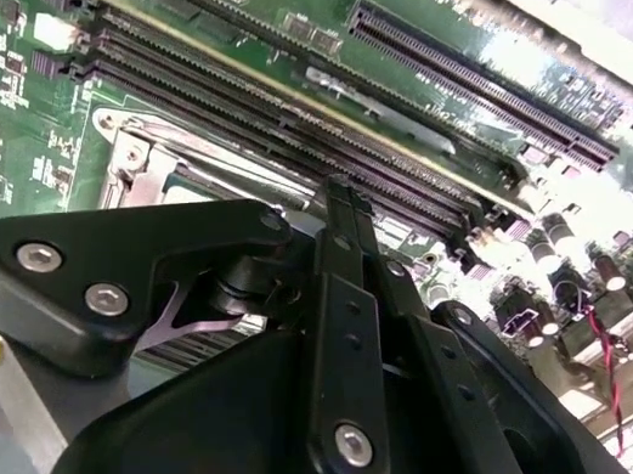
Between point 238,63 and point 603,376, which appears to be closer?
point 238,63

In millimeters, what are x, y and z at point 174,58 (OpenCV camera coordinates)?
(-43, -54, 145)

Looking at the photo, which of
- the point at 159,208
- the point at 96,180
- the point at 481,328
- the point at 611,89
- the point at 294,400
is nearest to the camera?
the point at 294,400

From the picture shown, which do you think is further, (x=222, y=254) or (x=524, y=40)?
(x=524, y=40)

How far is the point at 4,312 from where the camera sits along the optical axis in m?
0.07

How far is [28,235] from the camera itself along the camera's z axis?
73mm

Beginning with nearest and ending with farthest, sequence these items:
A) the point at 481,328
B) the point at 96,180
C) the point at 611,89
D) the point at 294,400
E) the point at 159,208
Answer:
the point at 294,400 < the point at 159,208 < the point at 481,328 < the point at 611,89 < the point at 96,180

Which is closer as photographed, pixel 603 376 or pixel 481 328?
pixel 481 328

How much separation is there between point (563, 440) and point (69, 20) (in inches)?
6.14

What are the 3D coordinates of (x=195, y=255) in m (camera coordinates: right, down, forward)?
(-0.023, 0.004, 0.092)

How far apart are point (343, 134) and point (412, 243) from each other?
53mm

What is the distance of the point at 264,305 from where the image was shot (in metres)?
0.11

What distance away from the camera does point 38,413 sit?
64 mm

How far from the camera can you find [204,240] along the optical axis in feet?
0.31

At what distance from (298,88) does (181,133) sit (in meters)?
0.06

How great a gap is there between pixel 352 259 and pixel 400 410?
40 mm

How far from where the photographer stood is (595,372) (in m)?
0.19

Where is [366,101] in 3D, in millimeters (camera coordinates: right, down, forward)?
(14, -38, 136)

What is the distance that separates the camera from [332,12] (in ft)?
0.45

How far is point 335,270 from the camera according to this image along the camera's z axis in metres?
0.10

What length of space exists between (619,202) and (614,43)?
111 mm

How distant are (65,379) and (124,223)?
0.100 ft

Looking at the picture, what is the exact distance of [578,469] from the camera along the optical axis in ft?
0.27
